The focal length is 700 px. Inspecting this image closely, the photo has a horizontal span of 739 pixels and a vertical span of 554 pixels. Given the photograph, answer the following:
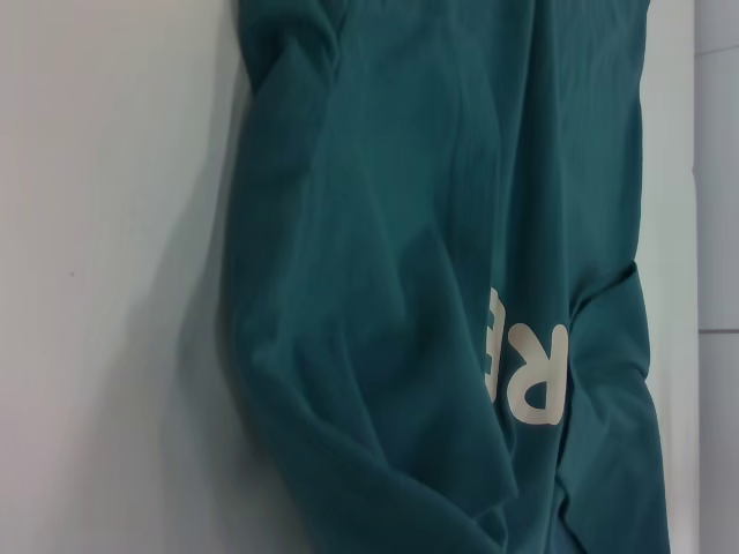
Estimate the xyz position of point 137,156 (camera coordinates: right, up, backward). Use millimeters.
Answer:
(-55, 31, -175)

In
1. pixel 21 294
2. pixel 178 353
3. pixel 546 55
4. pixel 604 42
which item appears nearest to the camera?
pixel 21 294

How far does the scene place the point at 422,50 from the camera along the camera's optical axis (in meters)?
0.267

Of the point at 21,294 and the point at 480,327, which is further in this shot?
the point at 480,327

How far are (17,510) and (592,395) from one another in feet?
1.104

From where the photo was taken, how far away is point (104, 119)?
0.551ft

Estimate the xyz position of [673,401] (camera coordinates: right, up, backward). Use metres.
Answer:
(0.315, -0.121, -0.718)

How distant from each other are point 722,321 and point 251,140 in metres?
0.836

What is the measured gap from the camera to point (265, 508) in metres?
0.208

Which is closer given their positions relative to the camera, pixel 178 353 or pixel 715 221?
pixel 178 353

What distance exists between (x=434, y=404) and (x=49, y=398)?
12.6 cm

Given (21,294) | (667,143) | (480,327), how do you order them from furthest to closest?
(667,143)
(480,327)
(21,294)

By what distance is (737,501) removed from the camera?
2.727 feet

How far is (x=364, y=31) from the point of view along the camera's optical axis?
23.3cm

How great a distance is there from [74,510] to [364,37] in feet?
0.540

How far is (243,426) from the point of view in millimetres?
202

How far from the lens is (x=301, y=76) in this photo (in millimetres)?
202

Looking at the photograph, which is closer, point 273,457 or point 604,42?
point 273,457

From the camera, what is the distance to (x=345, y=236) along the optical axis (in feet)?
0.730

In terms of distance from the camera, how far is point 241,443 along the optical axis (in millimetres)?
201

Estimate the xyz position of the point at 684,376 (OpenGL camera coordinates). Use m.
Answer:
(0.348, -0.103, -0.767)

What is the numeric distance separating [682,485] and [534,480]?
1.608 feet

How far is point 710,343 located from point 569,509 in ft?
1.928
